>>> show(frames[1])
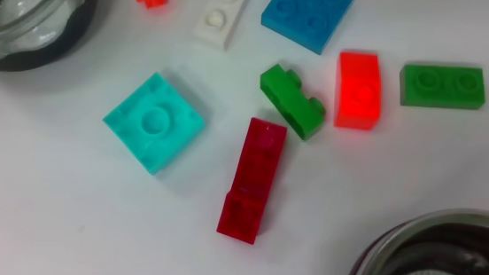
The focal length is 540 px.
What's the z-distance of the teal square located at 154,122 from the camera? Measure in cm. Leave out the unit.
23
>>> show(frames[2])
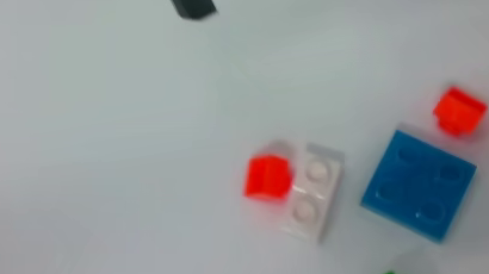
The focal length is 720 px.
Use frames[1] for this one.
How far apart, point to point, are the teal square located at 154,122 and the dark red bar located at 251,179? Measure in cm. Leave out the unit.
5
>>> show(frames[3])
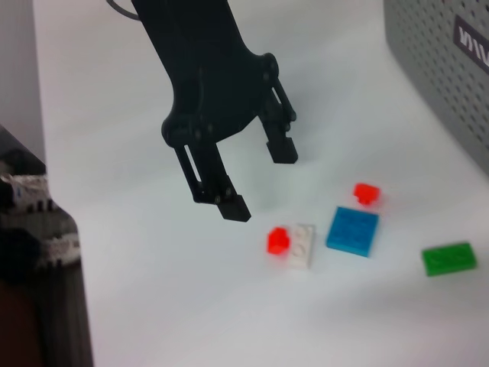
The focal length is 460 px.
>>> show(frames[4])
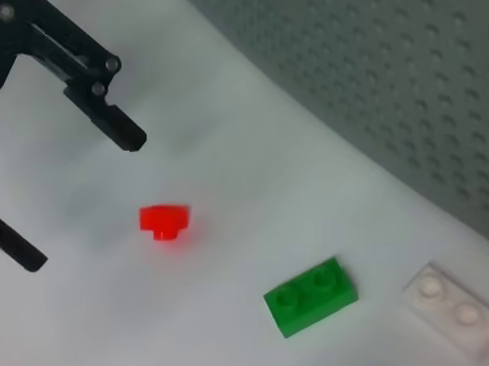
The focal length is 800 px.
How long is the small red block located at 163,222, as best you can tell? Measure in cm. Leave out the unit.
2
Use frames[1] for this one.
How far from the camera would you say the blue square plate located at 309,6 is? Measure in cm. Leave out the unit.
24
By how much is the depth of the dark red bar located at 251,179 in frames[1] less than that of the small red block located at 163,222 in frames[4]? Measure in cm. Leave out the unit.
12
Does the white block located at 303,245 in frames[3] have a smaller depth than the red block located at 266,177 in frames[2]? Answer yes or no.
no
